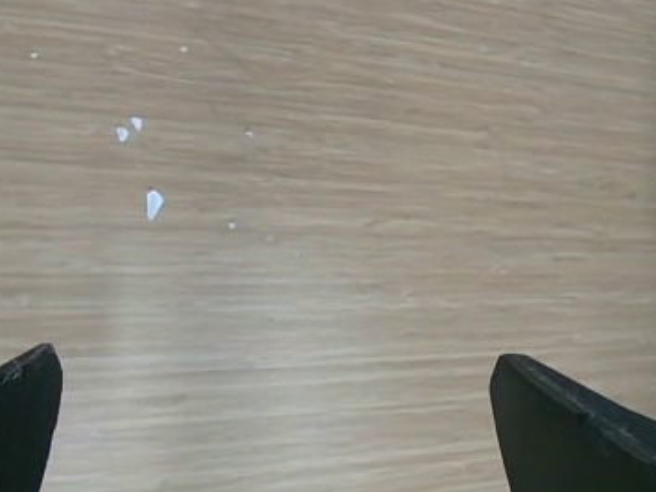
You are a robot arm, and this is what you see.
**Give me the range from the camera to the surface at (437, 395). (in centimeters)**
~47.5 cm

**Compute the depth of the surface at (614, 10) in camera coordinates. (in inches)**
~22.0 in

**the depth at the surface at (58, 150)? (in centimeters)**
~37.6 cm

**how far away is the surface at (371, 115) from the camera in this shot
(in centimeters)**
~46.1 cm

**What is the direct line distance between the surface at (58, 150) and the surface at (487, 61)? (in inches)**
~11.4 in

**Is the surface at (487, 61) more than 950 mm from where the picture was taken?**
no

